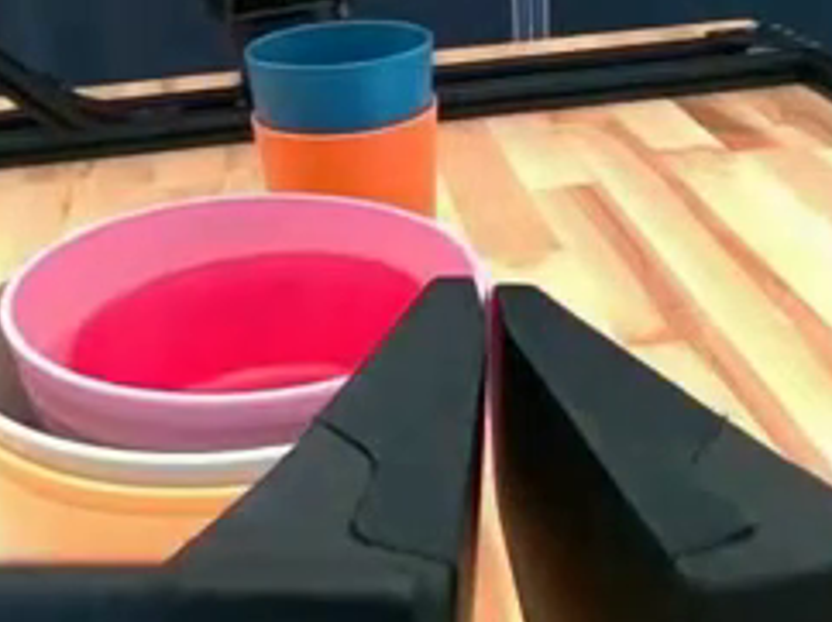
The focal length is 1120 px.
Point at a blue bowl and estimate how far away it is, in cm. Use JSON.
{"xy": [338, 73], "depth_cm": 43.9}
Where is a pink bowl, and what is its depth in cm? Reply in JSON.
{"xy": [170, 238], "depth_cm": 40.8}
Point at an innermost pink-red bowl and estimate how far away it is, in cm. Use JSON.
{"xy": [194, 317], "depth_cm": 40.8}
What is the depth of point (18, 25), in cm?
134.0
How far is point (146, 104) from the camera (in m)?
0.810
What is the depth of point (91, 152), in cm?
76.1
